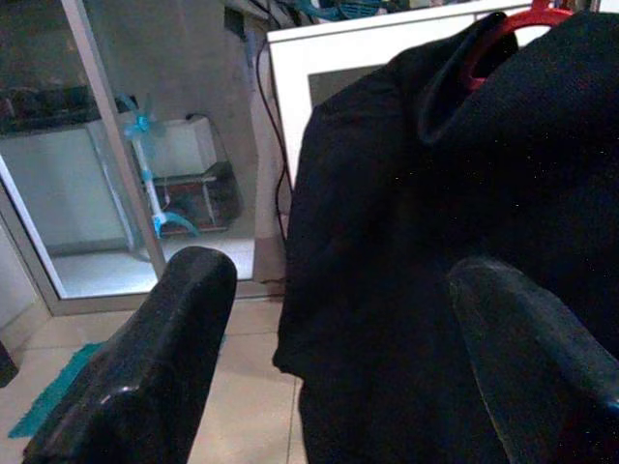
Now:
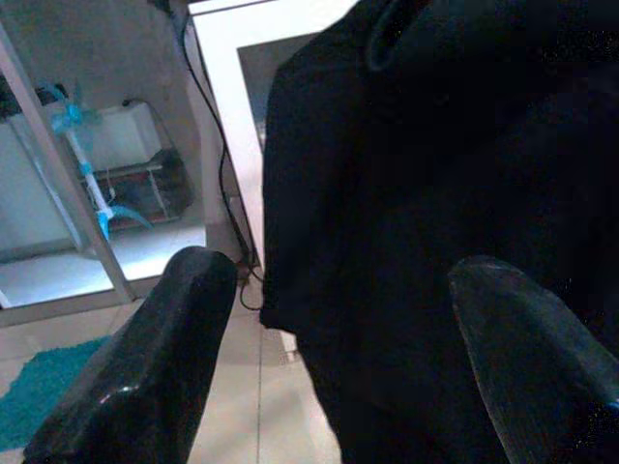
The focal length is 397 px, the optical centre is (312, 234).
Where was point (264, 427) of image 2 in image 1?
[294, 449]
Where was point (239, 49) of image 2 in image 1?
[310, 75]
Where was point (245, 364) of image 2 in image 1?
[280, 381]
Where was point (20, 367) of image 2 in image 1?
[70, 356]
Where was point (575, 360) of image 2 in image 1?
on the gripper
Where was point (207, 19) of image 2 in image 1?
[282, 47]
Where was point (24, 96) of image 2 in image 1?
[105, 104]
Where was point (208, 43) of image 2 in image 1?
[281, 68]
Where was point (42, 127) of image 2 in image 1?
[116, 133]
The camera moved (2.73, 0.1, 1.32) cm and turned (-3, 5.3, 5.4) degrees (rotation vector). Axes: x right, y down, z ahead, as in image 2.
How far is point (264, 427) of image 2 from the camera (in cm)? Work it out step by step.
In image 1: (294, 449)
Lens distortion: small
Corrected for the turn = (294, 449) rotated by (3, -5.3, -5.4) degrees = (277, 426)
Shift in x = 277 - 264 = 13 px
Pixels from centre = 277 - 312 = -35 px
Depth = (focal length * move right - pixels from centre * move ahead) / shift = (397 * 2.73 - (-35) * 1.32) / 13 = (1083.81 - (-46.2)) / 13 = 1130.01 / 13 = 86.9 cm
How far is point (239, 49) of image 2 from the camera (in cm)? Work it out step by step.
In image 1: (310, 75)
Lens distortion: small
Corrected for the turn = (310, 75) rotated by (3, -5.3, -5.4) degrees = (256, 52)
Shift in x = 256 - 239 = 17 px
Pixels from centre = 256 - 312 = -56 px
Depth = (focal length * move right - pixels from centre * move ahead) / shift = (397 * 2.73 - (-56) * 1.32) / 17 = (1083.81 - (-73.92)) / 17 = 1157.73 / 17 = 68.1 cm
